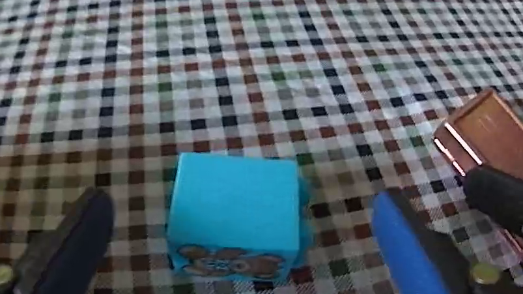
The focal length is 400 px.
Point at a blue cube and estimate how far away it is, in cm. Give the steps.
Pixel: (233, 223)
Edges: (169, 213), (303, 223)
Span in the image = √((303 - 169)² + (223 - 213)²) = 134 px
Actual span ≈ 3.9 cm
Depth = focal length × actual span / span in the image = 400 × 3.9 / 134 = 11.6 cm
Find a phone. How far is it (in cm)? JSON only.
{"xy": [482, 132], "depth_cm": 14.3}
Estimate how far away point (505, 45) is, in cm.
22.3
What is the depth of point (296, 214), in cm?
11.1
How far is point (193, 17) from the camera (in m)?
0.223
